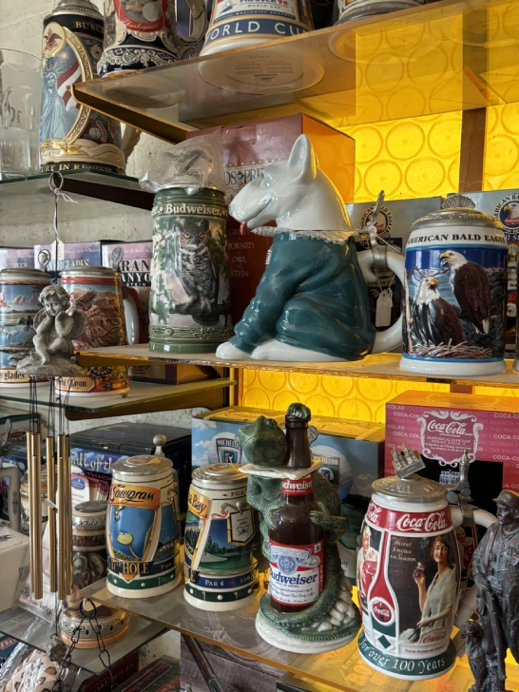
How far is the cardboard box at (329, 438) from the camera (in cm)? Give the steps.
Edges: (191, 438), (383, 465)
Real size ≈ 29.4 cm
Size in the image = √((383 - 191)² + (465 - 438)²) = 194 px
Focal length ≈ 580 px
Distance from the camera = focal length · real size / size in the image = 580 · 29.4 / 194 = 87.9 cm
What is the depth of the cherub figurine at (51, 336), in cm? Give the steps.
Edges: (51, 285), (51, 377)
Real size ≈ 14.3 cm
Size in the image = 377 - 285 = 92 px
Distance from the camera = focal length · real size / size in the image = 580 · 14.3 / 92 = 90.2 cm
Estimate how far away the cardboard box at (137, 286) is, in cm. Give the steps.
Edges: (139, 241), (139, 342)
Real size ≈ 19.5 cm
Size in the image = 342 - 241 = 101 px
Distance from the camera = focal length · real size / size in the image = 580 · 19.5 / 101 = 112.0 cm
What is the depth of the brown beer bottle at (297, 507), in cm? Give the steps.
Edges: (297, 402), (297, 611)
Real size ≈ 27.8 cm
Size in the image = 611 - 402 = 209 px
Distance from the camera = focal length · real size / size in the image = 580 · 27.8 / 209 = 77.1 cm
